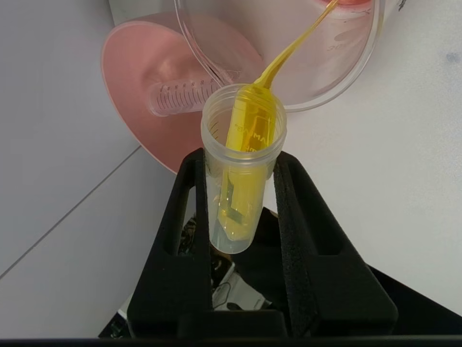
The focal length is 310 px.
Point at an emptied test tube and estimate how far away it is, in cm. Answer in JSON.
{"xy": [176, 97], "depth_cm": 26.5}
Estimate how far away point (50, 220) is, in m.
0.372
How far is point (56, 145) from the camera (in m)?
0.331
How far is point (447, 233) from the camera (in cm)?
26.0
